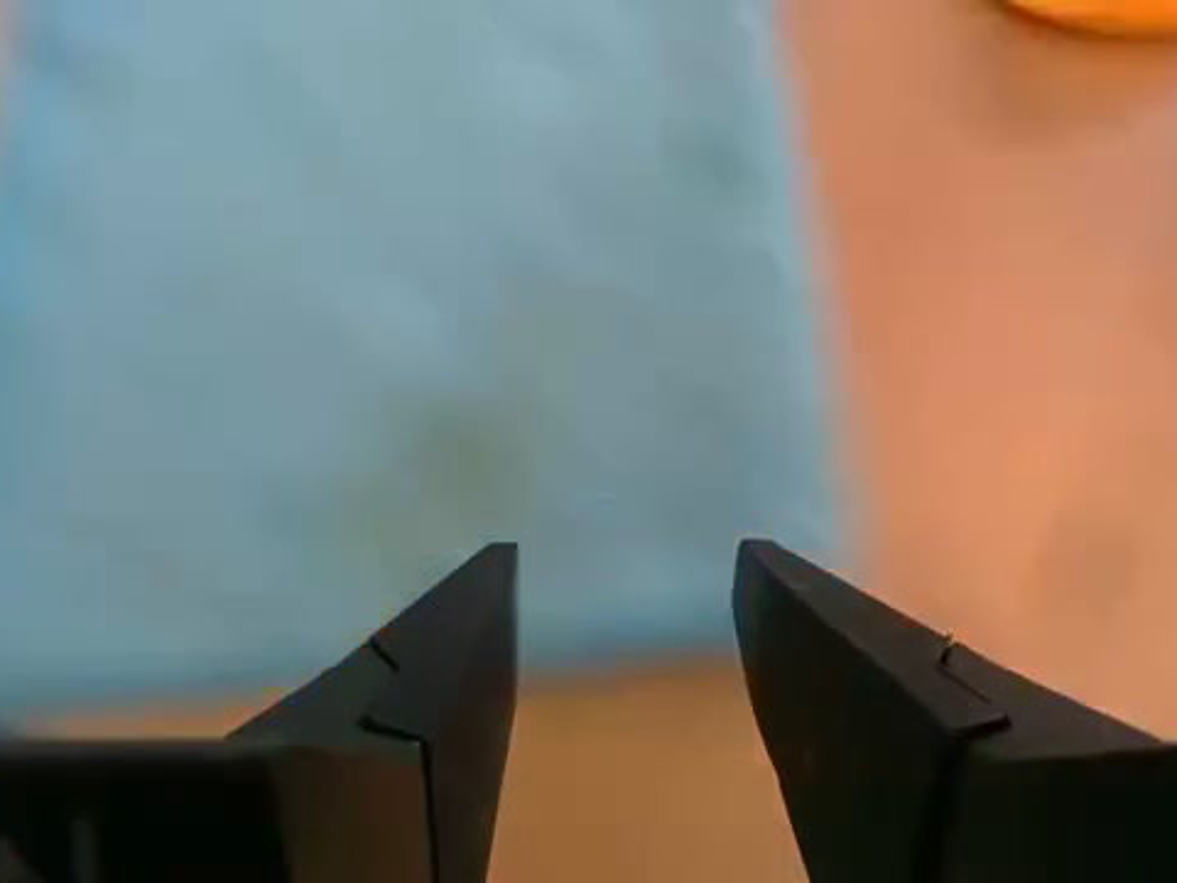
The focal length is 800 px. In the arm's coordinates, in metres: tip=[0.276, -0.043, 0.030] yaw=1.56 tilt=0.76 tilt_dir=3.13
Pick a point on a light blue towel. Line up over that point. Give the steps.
Light blue towel: at (415, 320)
Where the gripper would land: (602, 637)
Error right in the image ≈ -0.038 m
Error up in the image ≈ 0.065 m
Image right, in the arm's axes = (cos(yaw), sin(yaw)) = (cos(1.56), sin(1.56)) = (0.011, 1.000)
Image up, in the arm's axes = (-sin(yaw), cos(yaw)) = (-1.000, 0.011)
Move = error right * image right + error up * image up = -0.038 * (0.011, 1.000) + 0.065 * (-1.000, 0.011) = (-0.065, -0.037) m
Target = tip + move = (0.276, -0.043) + (-0.065, -0.037) = (0.211, -0.080) m
Length of the move = sqrt((-0.065)^2 + (-0.037)^2) = 0.075 m
Lined up already (within 0.02 m)? 0.075 >= 0.02, so no
